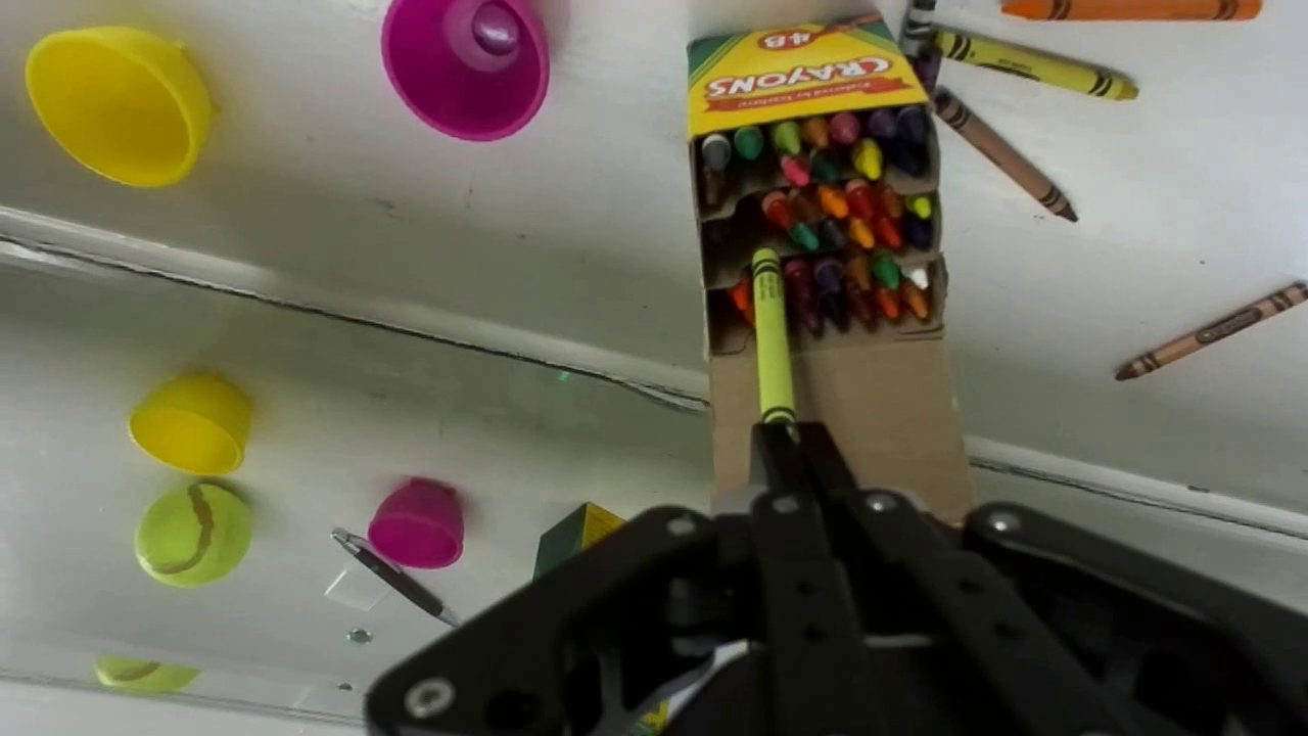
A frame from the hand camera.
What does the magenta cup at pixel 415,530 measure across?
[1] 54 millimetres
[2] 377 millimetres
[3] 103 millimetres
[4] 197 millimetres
[1]
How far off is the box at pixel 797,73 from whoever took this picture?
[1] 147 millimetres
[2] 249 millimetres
[2]
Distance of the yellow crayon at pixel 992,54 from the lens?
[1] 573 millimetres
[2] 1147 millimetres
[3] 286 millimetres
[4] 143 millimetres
[3]
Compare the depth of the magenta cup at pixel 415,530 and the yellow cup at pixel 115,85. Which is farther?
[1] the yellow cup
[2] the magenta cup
[2]
